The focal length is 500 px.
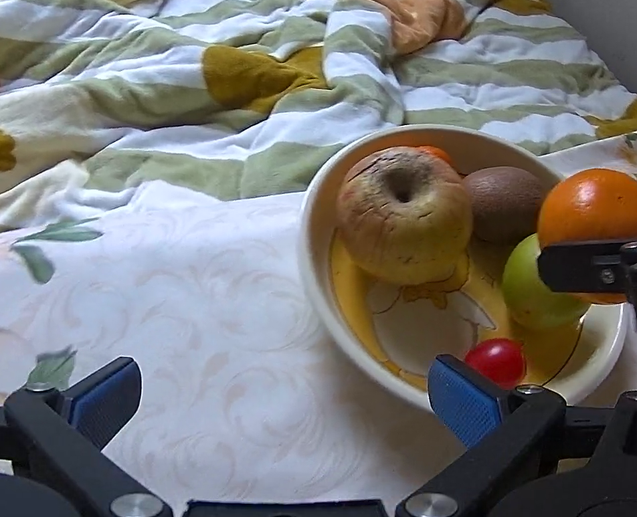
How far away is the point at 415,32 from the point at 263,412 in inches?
28.32

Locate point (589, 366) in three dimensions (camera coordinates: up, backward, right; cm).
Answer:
(-5.7, -23.1, 14.3)

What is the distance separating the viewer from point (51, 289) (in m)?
0.258

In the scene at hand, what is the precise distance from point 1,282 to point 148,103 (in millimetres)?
404

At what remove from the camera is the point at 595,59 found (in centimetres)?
79.7

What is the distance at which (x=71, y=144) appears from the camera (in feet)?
1.832

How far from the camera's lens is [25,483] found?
0.191ft

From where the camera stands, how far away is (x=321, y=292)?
9.29 inches

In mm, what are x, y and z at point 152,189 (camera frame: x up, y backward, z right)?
(76, -526, -182)

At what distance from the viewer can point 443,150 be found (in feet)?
0.971

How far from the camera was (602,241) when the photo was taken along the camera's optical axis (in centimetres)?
16.0

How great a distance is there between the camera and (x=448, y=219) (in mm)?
233

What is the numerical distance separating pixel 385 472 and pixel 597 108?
2.468ft

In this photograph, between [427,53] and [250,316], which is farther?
[427,53]

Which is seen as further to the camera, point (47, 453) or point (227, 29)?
point (227, 29)

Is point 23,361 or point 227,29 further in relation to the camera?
point 227,29

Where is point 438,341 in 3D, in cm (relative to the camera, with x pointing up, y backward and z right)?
(-4.4, -25.8, 6.4)

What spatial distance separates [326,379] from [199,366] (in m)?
0.065

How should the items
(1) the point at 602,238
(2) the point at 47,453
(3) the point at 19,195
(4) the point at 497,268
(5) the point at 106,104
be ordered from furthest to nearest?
(5) the point at 106,104
(3) the point at 19,195
(4) the point at 497,268
(1) the point at 602,238
(2) the point at 47,453

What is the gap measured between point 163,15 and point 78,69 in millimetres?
226

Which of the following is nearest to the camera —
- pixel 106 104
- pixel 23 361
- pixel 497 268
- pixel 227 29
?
pixel 23 361

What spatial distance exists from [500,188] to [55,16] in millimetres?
726

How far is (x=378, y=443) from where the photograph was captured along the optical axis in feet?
0.752
